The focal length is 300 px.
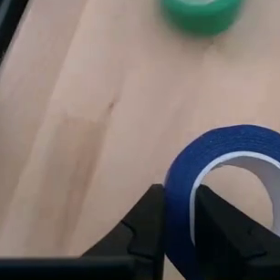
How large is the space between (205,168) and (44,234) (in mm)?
126

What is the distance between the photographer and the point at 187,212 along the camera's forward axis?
9.8 cm

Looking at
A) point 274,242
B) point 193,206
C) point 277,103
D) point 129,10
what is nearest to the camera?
point 274,242

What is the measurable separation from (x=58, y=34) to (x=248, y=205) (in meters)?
0.18

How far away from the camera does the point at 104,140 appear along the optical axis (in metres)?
0.20

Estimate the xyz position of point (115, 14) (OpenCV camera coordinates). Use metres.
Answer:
(-0.018, -0.093, 0.223)

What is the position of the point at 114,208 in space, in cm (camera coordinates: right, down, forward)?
(-1.6, 4.3, 18.4)

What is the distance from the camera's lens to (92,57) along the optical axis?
0.22 metres

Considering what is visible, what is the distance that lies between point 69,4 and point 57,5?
10 millimetres

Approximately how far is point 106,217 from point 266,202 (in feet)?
0.32

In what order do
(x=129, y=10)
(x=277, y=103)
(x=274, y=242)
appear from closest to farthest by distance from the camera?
(x=274, y=242) < (x=277, y=103) < (x=129, y=10)

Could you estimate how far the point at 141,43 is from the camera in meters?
0.21

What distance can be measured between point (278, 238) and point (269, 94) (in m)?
0.15

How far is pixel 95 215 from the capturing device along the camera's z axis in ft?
0.60

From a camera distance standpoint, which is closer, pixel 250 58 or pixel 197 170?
pixel 197 170

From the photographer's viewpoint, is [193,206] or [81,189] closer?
[193,206]

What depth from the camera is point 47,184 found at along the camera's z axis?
0.19 m

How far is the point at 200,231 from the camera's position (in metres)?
0.09

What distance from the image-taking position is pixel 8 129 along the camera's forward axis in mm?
209

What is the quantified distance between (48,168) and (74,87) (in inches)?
2.30

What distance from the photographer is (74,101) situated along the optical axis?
8.18 inches

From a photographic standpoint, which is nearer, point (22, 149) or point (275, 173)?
point (275, 173)

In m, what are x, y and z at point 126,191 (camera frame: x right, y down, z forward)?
(-0.008, 0.032, 0.186)
